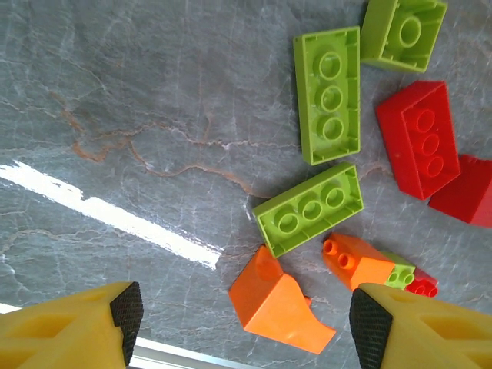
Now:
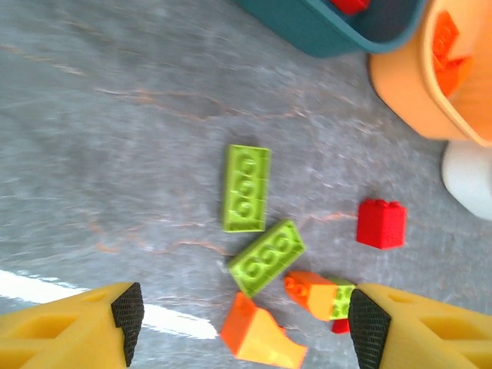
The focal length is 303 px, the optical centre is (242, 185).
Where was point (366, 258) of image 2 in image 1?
[434, 236]
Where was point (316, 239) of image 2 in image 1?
[378, 198]
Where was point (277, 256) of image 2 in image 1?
[322, 210]
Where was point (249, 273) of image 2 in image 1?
[281, 225]
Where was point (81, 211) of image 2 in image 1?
[51, 90]
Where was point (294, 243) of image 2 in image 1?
[348, 197]
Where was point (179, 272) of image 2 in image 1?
[187, 206]
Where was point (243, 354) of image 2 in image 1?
[253, 326]
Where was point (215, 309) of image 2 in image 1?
[228, 261]
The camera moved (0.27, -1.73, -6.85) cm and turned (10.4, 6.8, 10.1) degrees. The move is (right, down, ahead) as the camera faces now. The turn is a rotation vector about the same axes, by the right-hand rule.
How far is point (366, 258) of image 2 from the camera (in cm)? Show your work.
Same point in image 1: (434, 236)
Lens distortion: small
Corrected for the turn = (434, 236) rotated by (-10.4, -6.8, -10.1) degrees = (403, 258)
Disparity in x = 403 - 366 = 37 px
Pixels from centre = 403 - 242 = 161 px
Depth = (focal length × move right - pixels from centre × move ahead) / disparity = (303 × 0.27 - 161 × (-6.85)) / 37 = (81.81 - (-1102.85)) / 37 = 1184.66 / 37 = 32.0 cm
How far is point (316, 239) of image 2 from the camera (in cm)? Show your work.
Same point in image 1: (378, 198)
Lens distortion: small
Corrected for the turn = (378, 198) rotated by (-10.4, -6.8, -10.1) degrees = (344, 231)
Disparity in x = 344 - 316 = 28 px
Pixels from centre = 344 - 242 = 102 px
Depth = (focal length × move right - pixels from centre × move ahead) / disparity = (303 × 0.27 - 102 × (-6.85)) / 28 = (81.81 - (-698.7)) / 28 = 780.51 / 28 = 27.9 cm
